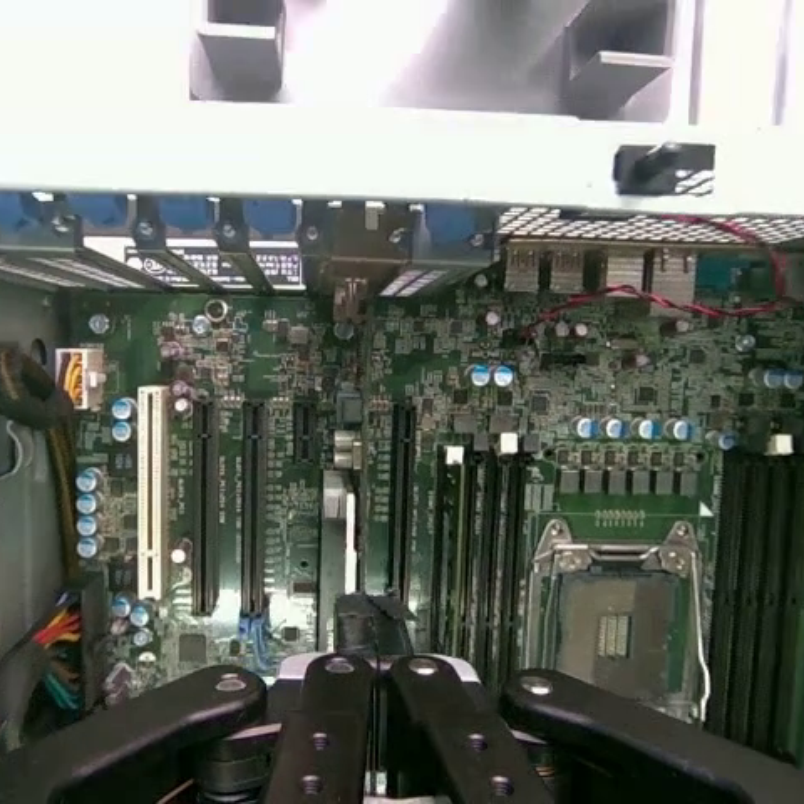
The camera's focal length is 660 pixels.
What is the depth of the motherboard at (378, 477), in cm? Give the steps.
True size ~ 27.5 cm
Edges: (77, 468), (722, 489)
Apparent size = sqrt((722 - 77)**2 + (489 - 468)**2) = 645 px
Depth = focal length * true size / apparent size = 660 * 27.5 / 645 = 28.1 cm
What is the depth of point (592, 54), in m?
0.26
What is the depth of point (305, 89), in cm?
27.9
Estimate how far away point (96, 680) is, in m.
0.27
